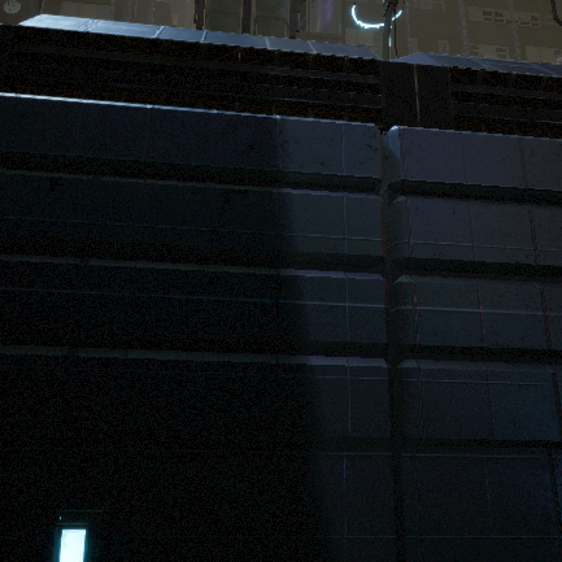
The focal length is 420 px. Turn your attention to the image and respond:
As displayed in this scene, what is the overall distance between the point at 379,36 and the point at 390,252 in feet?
60.6

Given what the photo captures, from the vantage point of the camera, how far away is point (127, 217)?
4.32m

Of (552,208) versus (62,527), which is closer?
(62,527)

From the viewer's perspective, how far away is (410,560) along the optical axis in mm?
4273

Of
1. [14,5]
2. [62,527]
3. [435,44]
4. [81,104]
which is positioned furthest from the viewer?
[435,44]

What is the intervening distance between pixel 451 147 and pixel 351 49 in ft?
8.09

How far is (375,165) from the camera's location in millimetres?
4893

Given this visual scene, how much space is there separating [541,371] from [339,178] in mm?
3014

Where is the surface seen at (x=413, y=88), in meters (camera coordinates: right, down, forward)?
(1.84, -2.72, 5.84)

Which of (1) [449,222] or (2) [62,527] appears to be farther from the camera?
(1) [449,222]

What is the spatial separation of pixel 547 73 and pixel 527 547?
639 cm

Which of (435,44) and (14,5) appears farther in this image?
(435,44)

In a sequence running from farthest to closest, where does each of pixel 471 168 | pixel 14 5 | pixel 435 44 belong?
pixel 435 44, pixel 14 5, pixel 471 168

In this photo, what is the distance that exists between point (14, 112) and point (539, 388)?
6.42m

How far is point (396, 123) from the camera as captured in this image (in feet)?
18.6

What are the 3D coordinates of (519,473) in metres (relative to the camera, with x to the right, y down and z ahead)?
(2.49, 2.00, 4.62)

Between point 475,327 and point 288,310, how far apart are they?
205 cm

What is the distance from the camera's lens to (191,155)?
457cm

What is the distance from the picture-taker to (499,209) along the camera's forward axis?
5012mm

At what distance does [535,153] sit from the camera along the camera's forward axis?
207 inches

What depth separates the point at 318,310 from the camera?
4.43 meters

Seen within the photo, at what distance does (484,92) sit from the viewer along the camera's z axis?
6024 millimetres

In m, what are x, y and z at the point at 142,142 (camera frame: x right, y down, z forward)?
(-1.57, -1.57, 4.52)
